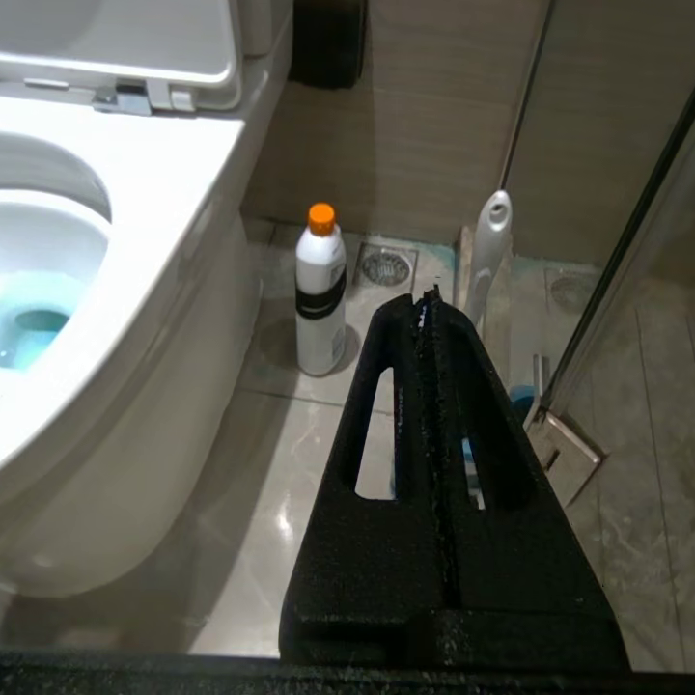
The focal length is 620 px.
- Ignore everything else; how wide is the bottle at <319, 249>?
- 6.1 cm
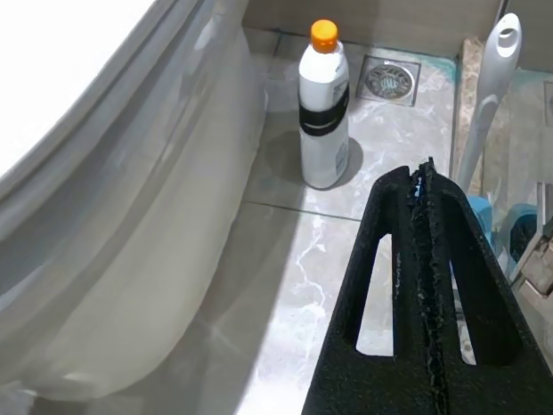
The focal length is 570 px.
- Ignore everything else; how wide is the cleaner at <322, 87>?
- 6.1 cm
